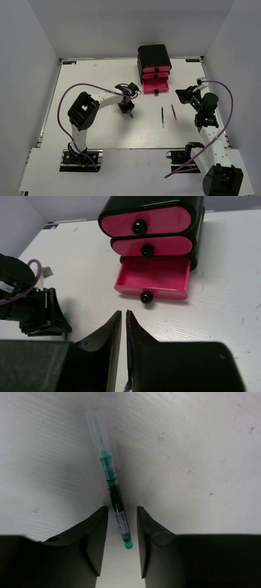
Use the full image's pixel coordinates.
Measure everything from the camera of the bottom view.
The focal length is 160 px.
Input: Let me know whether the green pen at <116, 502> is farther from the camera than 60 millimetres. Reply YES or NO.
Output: YES
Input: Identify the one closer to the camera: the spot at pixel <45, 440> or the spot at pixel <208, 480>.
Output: Comparing the spot at pixel <45, 440> and the spot at pixel <208, 480>, the smaller distance from the camera belongs to the spot at pixel <45, 440>.
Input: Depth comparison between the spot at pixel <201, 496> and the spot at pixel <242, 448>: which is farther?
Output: In this photo, of the spot at pixel <201, 496> and the spot at pixel <242, 448>, the more distant one is the spot at pixel <201, 496>.
